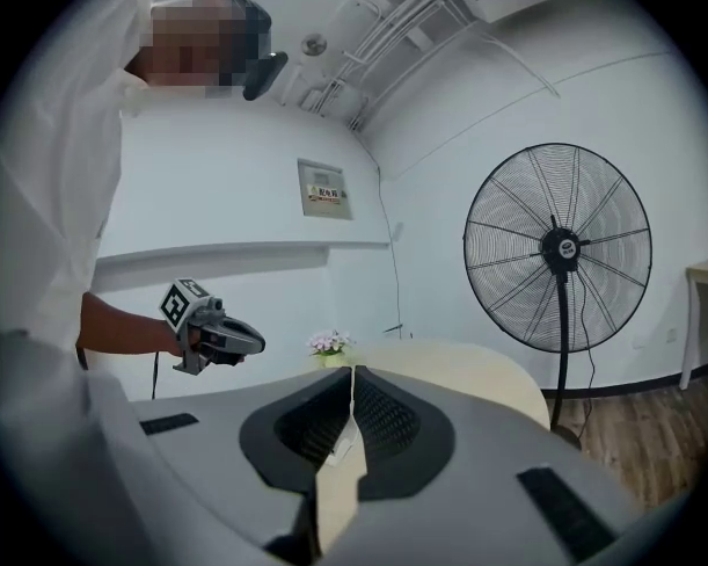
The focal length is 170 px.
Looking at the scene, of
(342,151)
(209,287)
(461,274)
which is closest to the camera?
(209,287)

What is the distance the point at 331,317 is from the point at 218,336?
1.16 metres

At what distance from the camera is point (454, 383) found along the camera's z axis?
411 mm

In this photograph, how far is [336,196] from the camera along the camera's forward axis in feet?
4.83

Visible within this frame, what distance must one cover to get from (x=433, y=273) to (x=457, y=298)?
0.30 m

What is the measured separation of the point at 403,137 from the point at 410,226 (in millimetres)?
968

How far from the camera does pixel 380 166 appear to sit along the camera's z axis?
1764 mm

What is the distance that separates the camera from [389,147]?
1624 millimetres

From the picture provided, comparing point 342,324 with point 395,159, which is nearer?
point 342,324

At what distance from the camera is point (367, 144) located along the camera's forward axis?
1.83 metres

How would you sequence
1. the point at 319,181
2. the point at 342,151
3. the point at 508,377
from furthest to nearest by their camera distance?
the point at 342,151 > the point at 319,181 > the point at 508,377

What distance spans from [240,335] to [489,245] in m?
0.89

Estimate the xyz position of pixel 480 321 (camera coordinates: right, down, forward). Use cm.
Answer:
(98.3, 30.2, 117.3)

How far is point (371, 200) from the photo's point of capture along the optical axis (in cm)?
166.7

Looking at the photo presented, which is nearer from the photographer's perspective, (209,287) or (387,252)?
(209,287)

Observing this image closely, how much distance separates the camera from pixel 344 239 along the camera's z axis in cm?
139.2

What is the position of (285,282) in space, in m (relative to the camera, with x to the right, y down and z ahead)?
(-0.496, -0.005, 1.231)

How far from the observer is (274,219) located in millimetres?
1096

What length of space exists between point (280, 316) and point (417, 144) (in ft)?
6.34

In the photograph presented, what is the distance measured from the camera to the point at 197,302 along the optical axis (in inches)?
9.13

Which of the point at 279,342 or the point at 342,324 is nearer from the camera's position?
the point at 279,342

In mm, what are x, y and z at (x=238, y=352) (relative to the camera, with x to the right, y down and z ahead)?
(-197, 116, 257)

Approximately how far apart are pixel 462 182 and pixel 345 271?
120.4cm
